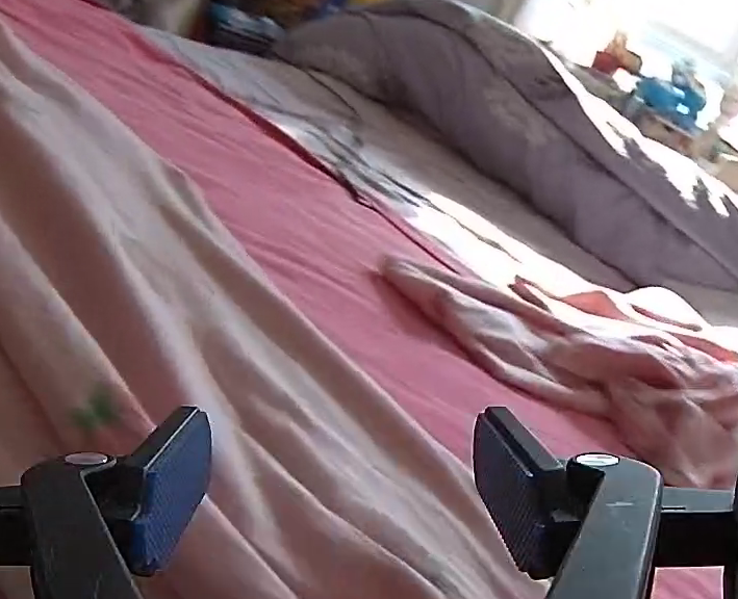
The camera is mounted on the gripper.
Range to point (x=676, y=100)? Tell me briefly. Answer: Roughly 120.7 in from the viewpoint.
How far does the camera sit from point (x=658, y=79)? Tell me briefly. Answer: Point (x=658, y=79) sits about 121.1 in away.
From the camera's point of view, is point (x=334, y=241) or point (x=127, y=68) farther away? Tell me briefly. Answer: That would be point (x=127, y=68).
